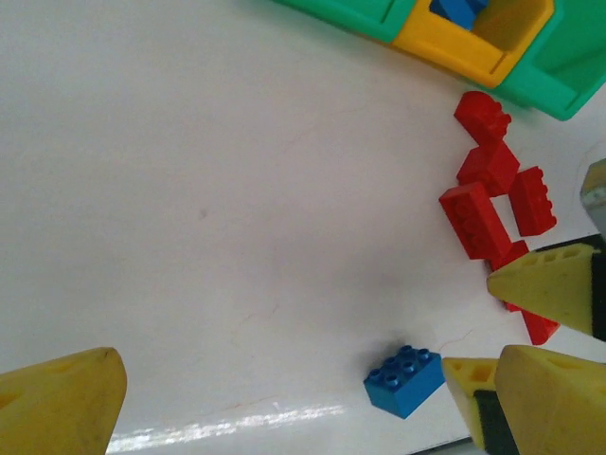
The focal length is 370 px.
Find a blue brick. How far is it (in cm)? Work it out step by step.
Position in the image: (411, 374)
Edges: (376, 406), (433, 352)
Apparent size = √((433 − 376)² + (406 − 352)²) = 79 px
Real size ≈ 5.3 cm
Depth = focal length × real size ÷ apparent size = 370 × 5.3 ÷ 79 = 24.8 cm
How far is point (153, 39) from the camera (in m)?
0.216
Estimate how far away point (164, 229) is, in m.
0.207
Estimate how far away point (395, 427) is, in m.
0.269
